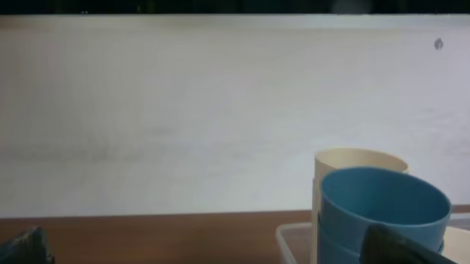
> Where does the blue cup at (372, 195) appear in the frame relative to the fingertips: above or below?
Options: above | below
above
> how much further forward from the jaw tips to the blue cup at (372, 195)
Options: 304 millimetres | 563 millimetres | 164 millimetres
164 millimetres
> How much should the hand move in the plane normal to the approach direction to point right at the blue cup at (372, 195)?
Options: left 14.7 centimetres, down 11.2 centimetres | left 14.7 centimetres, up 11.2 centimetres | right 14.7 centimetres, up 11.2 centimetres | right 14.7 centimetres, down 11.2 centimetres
right 14.7 centimetres, down 11.2 centimetres
